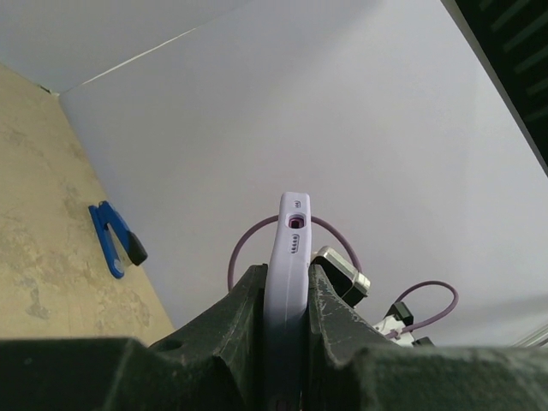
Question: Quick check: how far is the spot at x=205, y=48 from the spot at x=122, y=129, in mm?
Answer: I'd say 272 mm.

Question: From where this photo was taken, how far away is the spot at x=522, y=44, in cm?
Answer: That's 222.1 cm.

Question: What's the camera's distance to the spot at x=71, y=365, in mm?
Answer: Roughly 34 mm from the viewpoint.

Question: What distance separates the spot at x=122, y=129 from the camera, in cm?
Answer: 88.6 cm, roughly.

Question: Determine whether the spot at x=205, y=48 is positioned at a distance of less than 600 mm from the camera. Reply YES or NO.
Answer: NO.

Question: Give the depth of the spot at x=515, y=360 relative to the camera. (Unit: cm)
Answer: About 3.0 cm.

